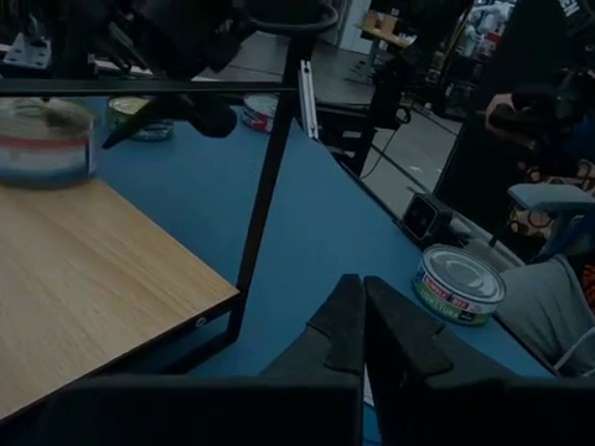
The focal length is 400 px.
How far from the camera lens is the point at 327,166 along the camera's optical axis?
0.638 meters

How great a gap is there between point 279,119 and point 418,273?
0.254 m

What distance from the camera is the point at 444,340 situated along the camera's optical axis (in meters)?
0.068

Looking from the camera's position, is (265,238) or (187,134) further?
(187,134)

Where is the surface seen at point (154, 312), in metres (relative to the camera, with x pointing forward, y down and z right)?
(0.241, 0.053, -0.083)

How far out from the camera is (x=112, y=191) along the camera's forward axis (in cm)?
34.0

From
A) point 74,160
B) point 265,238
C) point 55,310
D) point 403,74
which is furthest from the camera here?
point 403,74

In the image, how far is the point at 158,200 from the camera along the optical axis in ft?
1.428

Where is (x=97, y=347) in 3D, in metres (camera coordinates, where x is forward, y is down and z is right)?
(0.213, 0.064, -0.102)

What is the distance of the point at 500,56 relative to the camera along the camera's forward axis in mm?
2053

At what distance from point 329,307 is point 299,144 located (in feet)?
2.050

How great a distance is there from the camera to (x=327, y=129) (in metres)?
0.874

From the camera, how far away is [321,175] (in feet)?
1.972

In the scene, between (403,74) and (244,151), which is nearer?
(244,151)

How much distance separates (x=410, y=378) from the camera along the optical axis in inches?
2.50

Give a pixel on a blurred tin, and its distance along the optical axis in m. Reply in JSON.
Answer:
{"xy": [31, 140], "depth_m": 0.302}

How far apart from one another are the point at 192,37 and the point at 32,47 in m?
0.462

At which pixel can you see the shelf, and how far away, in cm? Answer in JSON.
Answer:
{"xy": [42, 285], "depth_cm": 24.0}

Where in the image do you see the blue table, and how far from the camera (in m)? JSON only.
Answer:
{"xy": [340, 223], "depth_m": 0.487}

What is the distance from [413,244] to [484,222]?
7.732ft
